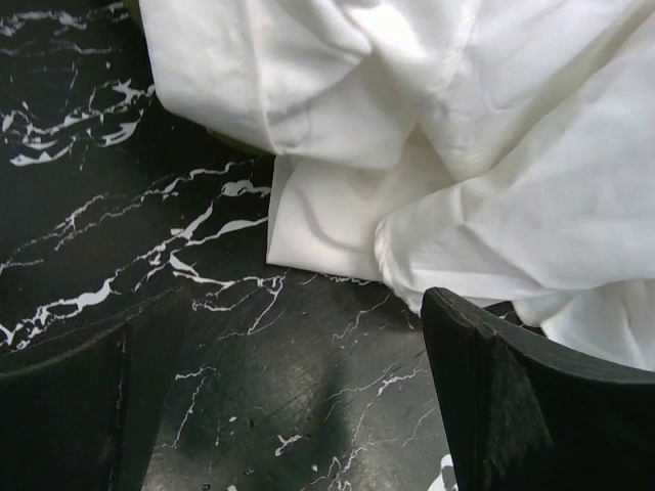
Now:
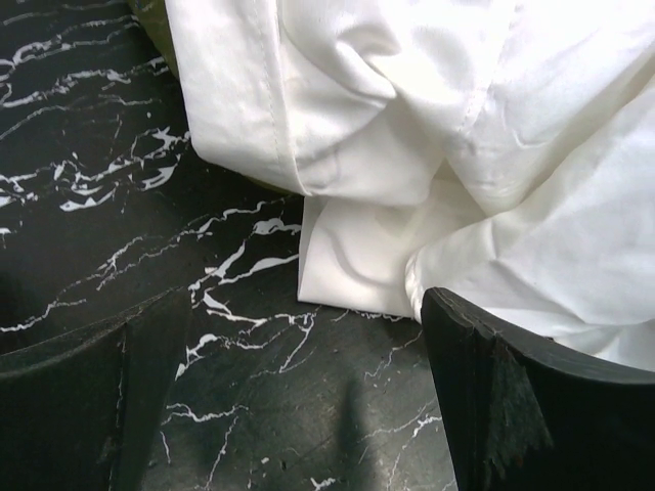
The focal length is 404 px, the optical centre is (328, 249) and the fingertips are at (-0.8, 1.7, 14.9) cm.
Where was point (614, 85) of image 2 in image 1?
[586, 52]
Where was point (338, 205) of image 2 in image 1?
[309, 165]
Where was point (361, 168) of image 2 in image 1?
[334, 127]
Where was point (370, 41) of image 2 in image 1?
out of view
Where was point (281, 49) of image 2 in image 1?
out of view
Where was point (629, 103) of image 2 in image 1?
[598, 72]
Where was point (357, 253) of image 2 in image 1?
[327, 216]
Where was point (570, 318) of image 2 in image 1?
[531, 283]
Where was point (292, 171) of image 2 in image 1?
[262, 127]
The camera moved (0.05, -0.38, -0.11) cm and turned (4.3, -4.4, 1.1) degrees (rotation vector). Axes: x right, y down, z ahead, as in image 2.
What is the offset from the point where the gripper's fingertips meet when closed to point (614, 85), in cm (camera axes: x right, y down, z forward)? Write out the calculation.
Match in image 1: (586, 52)
Lens distortion: small
With the camera's turn undone = (586, 52) rotated by (-4.3, 4.4, -1.1) degrees = (618, 74)
Shift in y = 74 - 85 = -11 px
Pixels from centre = 74 - 249 = -175 px
Depth = (focal length * move down - pixels from centre * move ahead) / shift = (404 * (-0.38) - (-175) * (-0.11)) / (-11) = (-153.52 - 19.25) / (-11) = -172.77 / (-11) = 15.7 cm
Right of the camera ~ 11.3 cm
Down from the camera ~ -6.5 cm
From the fingertips = (right, down, depth) - fingertips = (11.3, -6.5, 15.7) - (-0.8, 1.7, 14.9) = (12.1, -8.2, 0.8) cm
Would closing now pinch that exact spot? no
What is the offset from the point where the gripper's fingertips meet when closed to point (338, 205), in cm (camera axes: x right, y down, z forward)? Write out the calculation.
Match in image 1: (309, 165)
Lens distortion: small
With the camera's turn undone = (309, 165) rotated by (-4.3, 4.4, -1.1) degrees = (339, 196)
Shift in y = 196 - 205 = -9 px, too small to triangulate
Depth by eye ~ 23.7 cm
Right of the camera = (x - centre x) * depth / focal length = (338 - 328) * 23.7 / 404 = 0.6 cm
Down from the camera = (y - centre y) * depth / focal length = (205 - 249) * 23.7 / 404 = -2.6 cm
From the fingertips = (right, down, depth) - fingertips = (0.6, -2.6, 23.7) - (-0.8, 1.7, 14.9) = (1.4, -4.3, 8.8) cm
Would closing now pinch that exact spot? no
